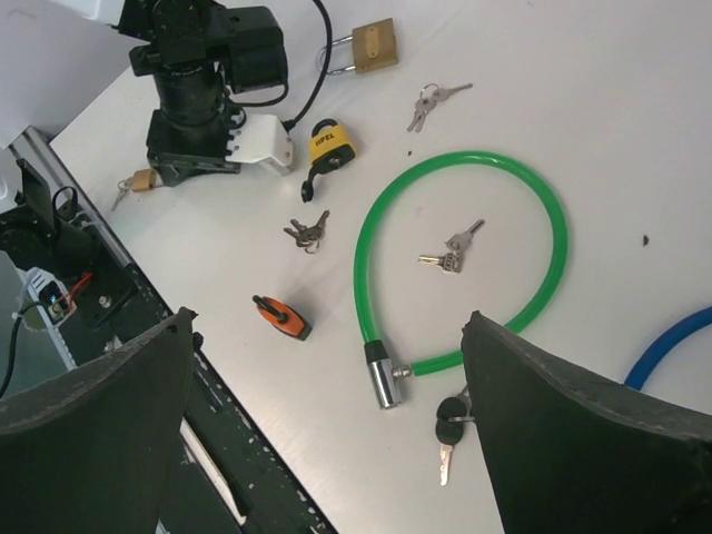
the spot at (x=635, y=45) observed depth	48.0 cm.
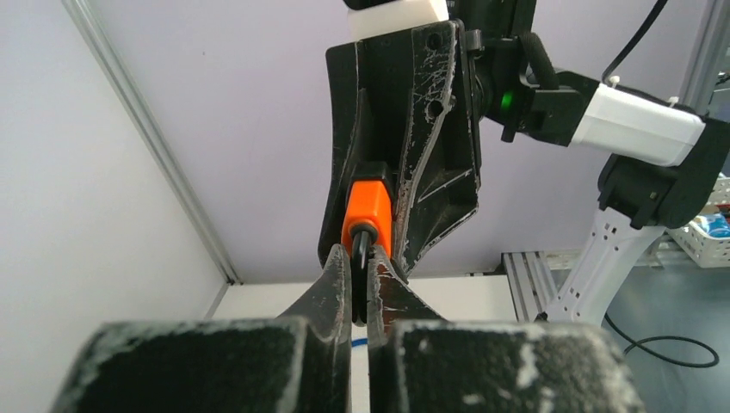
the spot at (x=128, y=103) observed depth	72.6 cm.
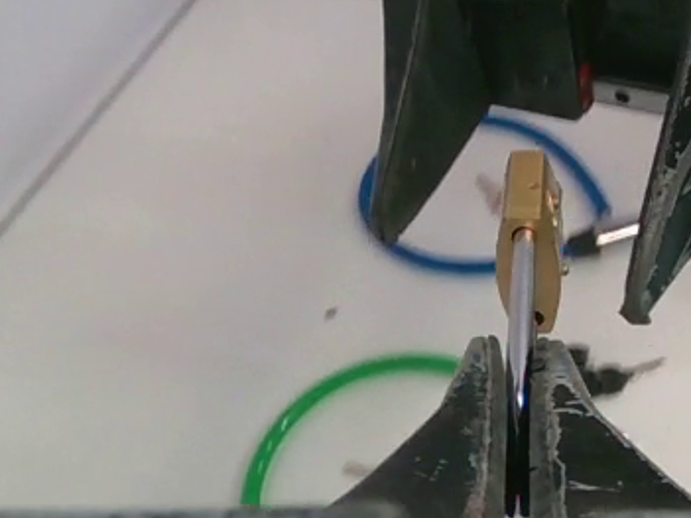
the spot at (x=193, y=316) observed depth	72.4 cm.
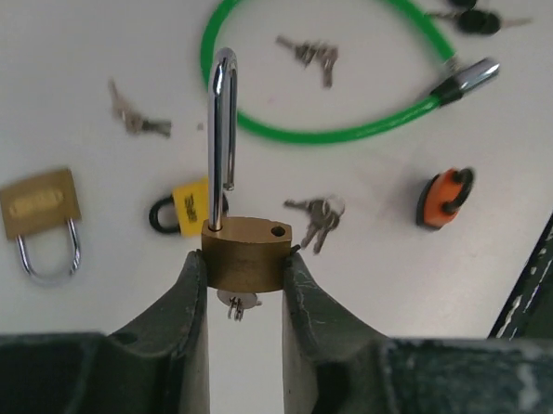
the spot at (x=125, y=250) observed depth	34.9 cm.
